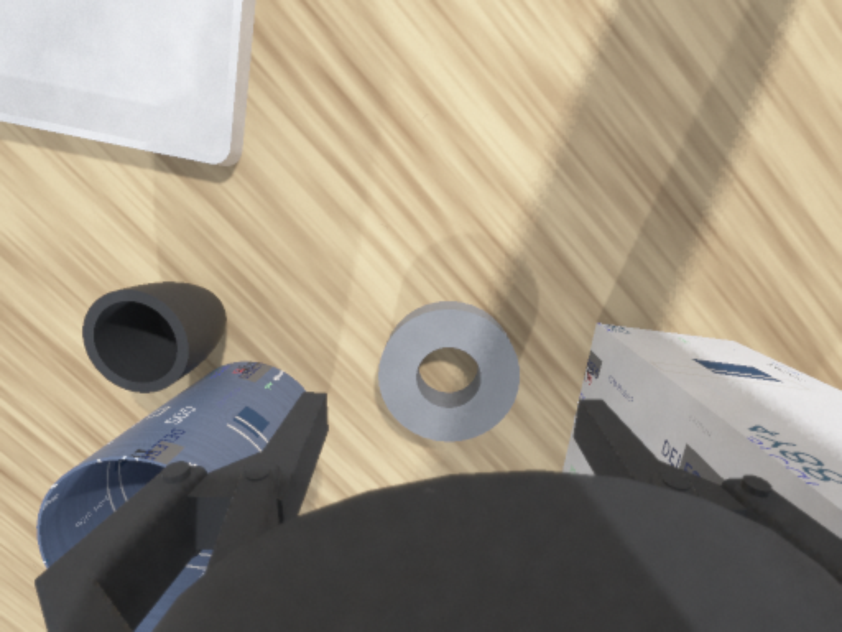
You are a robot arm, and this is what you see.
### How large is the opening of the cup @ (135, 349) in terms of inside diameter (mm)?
37 millimetres.

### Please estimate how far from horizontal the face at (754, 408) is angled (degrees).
90 degrees.

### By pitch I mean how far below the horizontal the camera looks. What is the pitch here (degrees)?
76 degrees.

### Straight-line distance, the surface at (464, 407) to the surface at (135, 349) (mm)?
161 millimetres.

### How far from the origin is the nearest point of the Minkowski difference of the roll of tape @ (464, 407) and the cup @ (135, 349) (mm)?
80 millimetres.

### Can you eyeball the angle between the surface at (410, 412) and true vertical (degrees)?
90 degrees.

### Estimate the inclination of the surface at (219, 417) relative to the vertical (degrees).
0 degrees.

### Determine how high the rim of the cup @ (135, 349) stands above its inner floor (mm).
39 millimetres.

